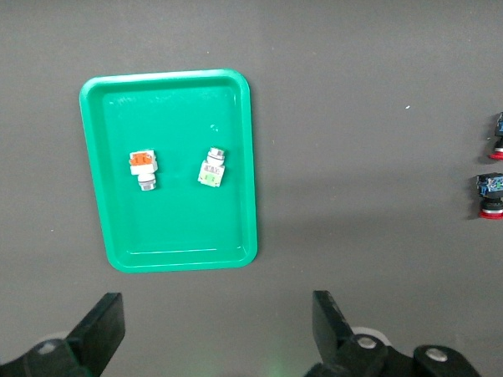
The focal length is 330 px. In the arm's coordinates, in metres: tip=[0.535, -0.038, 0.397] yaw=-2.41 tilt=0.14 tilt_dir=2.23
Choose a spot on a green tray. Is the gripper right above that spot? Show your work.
Green tray: pixel (184, 225)
Where the gripper would land: (236, 174)
Gap right in the image ≈ -0.095 m
Gap up in the image ≈ -0.091 m
Image right, in the arm's axes = (cos(yaw), sin(yaw)) = (cos(-2.41), sin(-2.41)) = (-0.744, -0.668)
Image up, in the arm's axes = (-sin(yaw), cos(yaw)) = (0.668, -0.744)
Move = gap right · image right + gap up · image up = -0.095 · (-0.744, -0.668) + (-0.091) · (0.668, -0.744) = (0.010, 0.131) m
New position = tip + move = (0.535, -0.038) + (0.010, 0.131) = (0.545, 0.093) m
Length of the move = √(0.010² + 0.131²) = 0.131 m
Lined up (within 0.02 m)? 0.131 ≥ 0.02, so no
